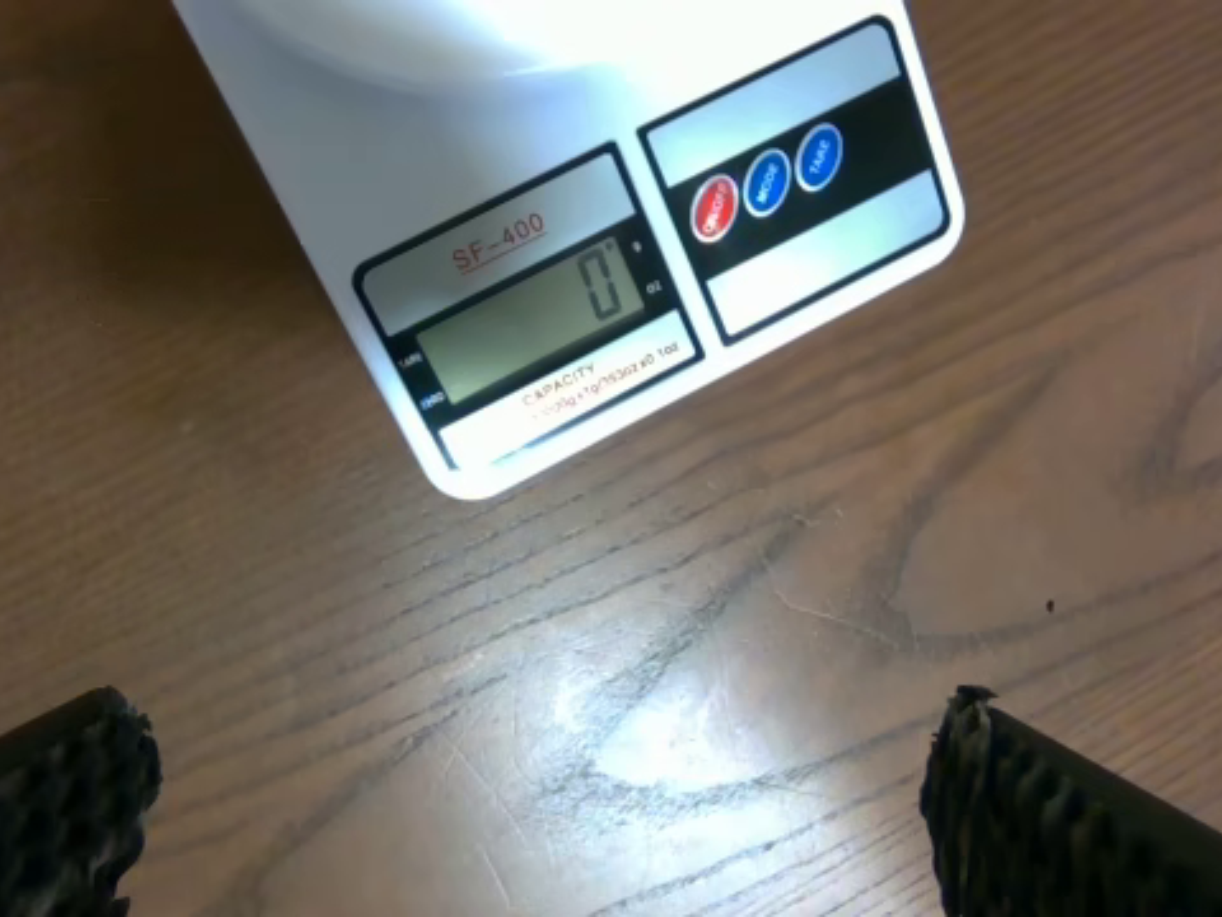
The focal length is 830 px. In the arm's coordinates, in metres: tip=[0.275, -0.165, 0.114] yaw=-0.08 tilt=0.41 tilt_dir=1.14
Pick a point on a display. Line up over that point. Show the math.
Display: at (576, 296)
Going straight down, the gripper lands at: (478, 557)
Offset right in the image ≈ 0.021 m
Offset up in the image ≈ 0.065 m
Image right, in the arm's axes = (cos(yaw), sin(yaw)) = (cos(-0.08), sin(-0.08)) = (0.997, -0.080)
Image up, in the arm's axes = (-sin(yaw), cos(yaw)) = (0.080, 0.997)
Move = offset right × image right + offset up × image up = 0.021 × (0.997, -0.080) + 0.065 × (0.080, 0.997) = (0.026, 0.063) m
Goal = tip + move = (0.275, -0.165) + (0.026, 0.063) = (0.301, -0.102) m
Length of the move = √(0.026² + 0.063²) = 0.068 m
Lined up before the move (within 0.02 m)? 0.068 ≥ 0.02, so no
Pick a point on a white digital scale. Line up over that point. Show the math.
White digital scale: at (604, 187)
Going straight down, the gripper lands at: (478, 557)
Offset right in the image ≈ 0.027 m
Offset up in the image ≈ 0.089 m
Image right, in the arm's axes = (cos(yaw), sin(yaw)) = (cos(-0.08), sin(-0.08)) = (0.997, -0.080)
Image up, in the arm's axes = (-sin(yaw), cos(yaw)) = (0.080, 0.997)
Move = offset right × image right + offset up × image up = 0.027 × (0.997, -0.080) + 0.089 × (0.080, 0.997) = (0.034, 0.087) m
Goal = tip + move = (0.275, -0.165) + (0.034, 0.087) = (0.309, -0.078) m
Length of the move = √(0.034² + 0.087²) = 0.093 m
Lined up before the move (within 0.02 m)? 0.093 ≥ 0.02, so no
